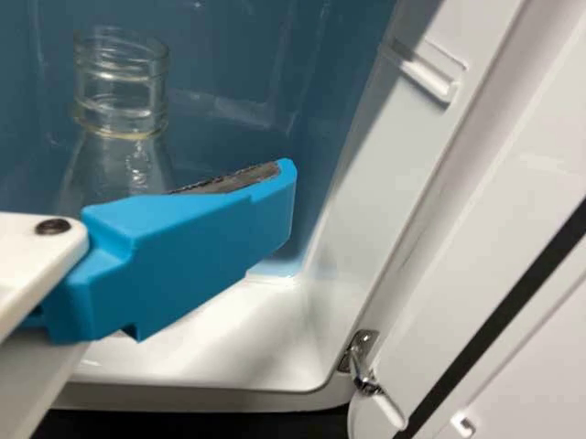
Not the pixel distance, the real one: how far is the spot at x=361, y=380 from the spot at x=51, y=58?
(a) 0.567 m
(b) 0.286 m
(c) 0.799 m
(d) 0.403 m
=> (b)
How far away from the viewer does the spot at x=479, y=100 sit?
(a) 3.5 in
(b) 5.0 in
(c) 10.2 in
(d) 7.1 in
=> (b)
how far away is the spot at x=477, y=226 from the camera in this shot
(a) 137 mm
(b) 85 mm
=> (a)
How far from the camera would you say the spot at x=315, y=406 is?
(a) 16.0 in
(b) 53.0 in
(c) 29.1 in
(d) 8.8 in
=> (d)
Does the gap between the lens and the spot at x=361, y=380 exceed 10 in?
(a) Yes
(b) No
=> (b)
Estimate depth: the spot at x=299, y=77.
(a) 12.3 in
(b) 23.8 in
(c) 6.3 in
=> (a)
